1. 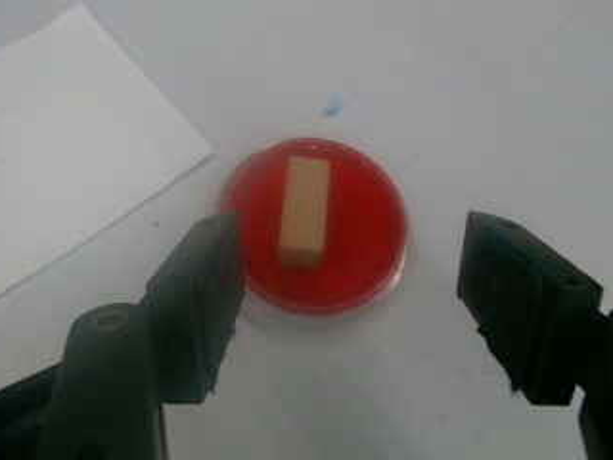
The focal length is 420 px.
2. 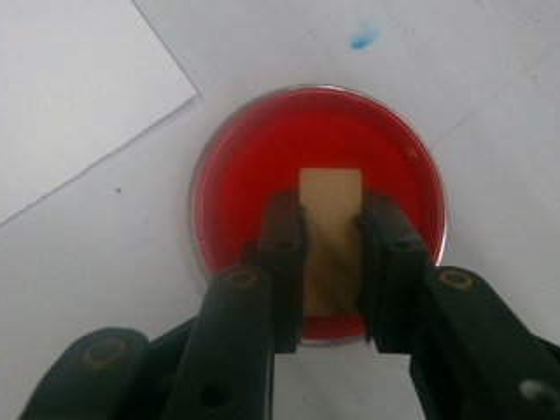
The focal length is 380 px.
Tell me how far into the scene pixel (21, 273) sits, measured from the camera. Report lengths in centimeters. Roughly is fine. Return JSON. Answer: {"value_cm": 12}
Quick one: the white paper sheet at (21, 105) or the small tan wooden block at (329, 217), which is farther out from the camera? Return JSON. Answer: {"value": "white paper sheet"}
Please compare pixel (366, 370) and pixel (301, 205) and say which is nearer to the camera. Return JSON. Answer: {"value": "pixel (301, 205)"}
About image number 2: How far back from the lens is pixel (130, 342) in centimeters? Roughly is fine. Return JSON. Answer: {"value_cm": 6}
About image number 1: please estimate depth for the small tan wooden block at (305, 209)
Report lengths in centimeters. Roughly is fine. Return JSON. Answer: {"value_cm": 14}
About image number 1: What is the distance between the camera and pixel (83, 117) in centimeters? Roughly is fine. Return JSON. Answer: {"value_cm": 19}
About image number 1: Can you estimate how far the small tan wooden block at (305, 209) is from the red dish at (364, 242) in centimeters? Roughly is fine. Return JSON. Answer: {"value_cm": 4}
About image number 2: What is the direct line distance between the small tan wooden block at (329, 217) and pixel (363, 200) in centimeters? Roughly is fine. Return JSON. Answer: {"value_cm": 1}
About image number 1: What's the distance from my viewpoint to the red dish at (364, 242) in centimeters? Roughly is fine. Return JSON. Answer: {"value_cm": 17}
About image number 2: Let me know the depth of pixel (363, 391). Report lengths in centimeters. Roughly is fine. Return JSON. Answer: {"value_cm": 12}
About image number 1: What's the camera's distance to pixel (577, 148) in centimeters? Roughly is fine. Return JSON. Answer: {"value_cm": 22}
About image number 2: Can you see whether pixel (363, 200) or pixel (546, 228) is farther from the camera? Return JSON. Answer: {"value": "pixel (546, 228)"}
